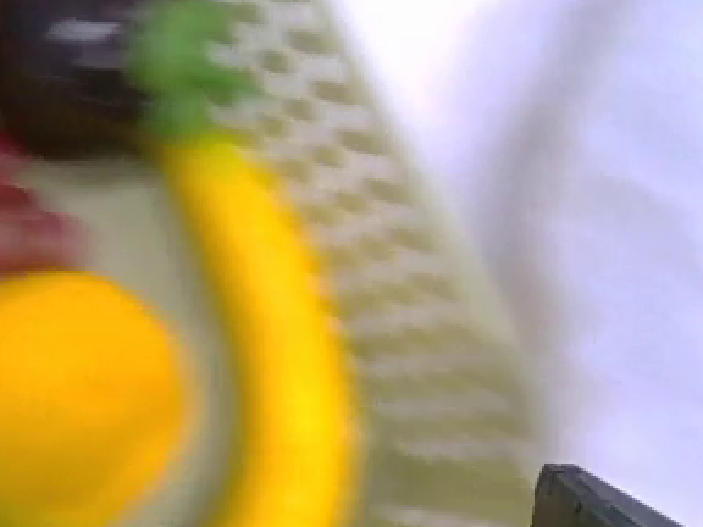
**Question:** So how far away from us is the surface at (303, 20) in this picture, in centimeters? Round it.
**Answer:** About 28 centimeters.

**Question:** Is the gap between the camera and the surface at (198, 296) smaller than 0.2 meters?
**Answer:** No.

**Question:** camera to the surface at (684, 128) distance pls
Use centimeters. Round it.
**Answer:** About 33 centimeters.

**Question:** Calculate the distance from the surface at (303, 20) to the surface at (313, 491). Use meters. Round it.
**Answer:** About 0.13 meters.

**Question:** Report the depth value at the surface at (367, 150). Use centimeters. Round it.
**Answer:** About 29 centimeters.

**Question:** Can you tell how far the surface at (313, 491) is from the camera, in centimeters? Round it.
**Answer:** About 31 centimeters.

